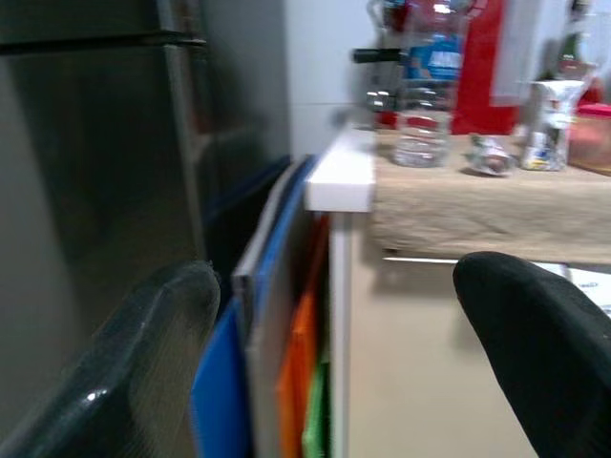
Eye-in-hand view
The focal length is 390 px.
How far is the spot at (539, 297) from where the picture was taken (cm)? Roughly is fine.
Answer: 7 centimetres.
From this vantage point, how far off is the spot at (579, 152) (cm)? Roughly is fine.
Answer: 44 centimetres.
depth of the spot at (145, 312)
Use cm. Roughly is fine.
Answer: 7 centimetres.
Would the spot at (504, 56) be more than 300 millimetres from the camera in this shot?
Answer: Yep.
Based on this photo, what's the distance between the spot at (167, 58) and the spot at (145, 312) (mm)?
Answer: 384 millimetres.
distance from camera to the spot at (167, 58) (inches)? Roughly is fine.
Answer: 15 inches.
